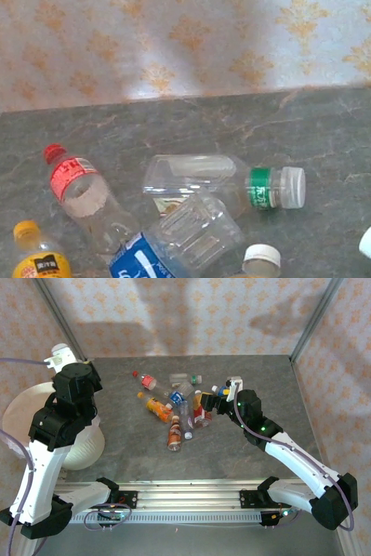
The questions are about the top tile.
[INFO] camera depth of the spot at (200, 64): 61.8 centimetres.
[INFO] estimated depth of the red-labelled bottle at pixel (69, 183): 48.4 centimetres.
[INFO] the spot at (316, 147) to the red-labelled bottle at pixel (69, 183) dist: 28.6 centimetres.
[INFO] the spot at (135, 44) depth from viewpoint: 62.9 centimetres.
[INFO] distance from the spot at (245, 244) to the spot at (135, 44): 34.2 centimetres.
